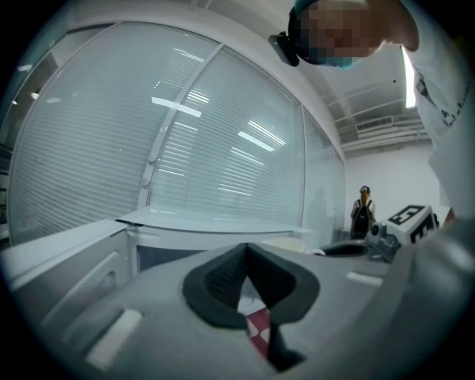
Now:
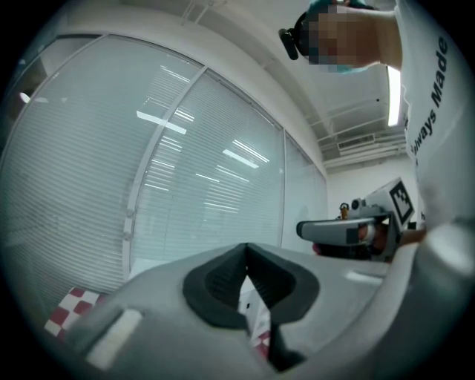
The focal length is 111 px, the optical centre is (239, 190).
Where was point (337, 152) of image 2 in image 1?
[355, 134]
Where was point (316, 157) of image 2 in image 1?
[334, 139]
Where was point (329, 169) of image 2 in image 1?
[347, 153]
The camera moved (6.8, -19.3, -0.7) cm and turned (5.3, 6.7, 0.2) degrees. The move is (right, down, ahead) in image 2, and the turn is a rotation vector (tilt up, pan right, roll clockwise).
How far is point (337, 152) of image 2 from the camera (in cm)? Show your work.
Match in image 1: (355, 134)
Lens distortion: too large to triangulate
Estimated depth ≈ 242.5 cm
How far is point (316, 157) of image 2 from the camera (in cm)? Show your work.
Match in image 1: (334, 139)
Lens distortion: too large to triangulate
Estimated depth ≈ 212.2 cm
